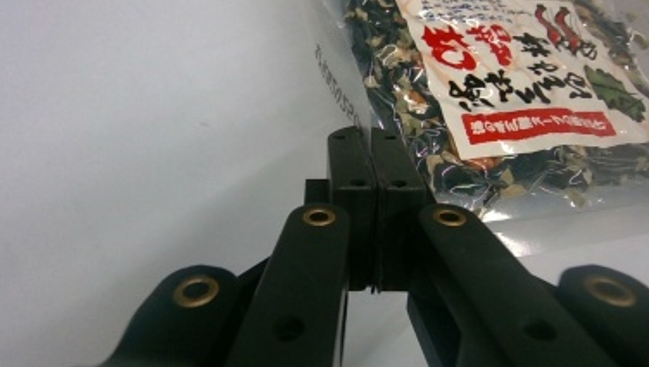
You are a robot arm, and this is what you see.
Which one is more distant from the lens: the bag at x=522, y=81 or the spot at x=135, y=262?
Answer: I think the bag at x=522, y=81.
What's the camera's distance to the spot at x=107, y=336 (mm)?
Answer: Somewhere near 105 mm.
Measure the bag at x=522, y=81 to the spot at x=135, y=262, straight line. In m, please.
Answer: It comes to 0.168 m.
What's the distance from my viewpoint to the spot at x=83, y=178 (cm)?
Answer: I'd say 12.3 cm.
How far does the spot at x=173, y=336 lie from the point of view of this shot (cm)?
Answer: Its depth is about 5.4 cm.
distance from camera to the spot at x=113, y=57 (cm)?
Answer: Close to 14.4 cm.
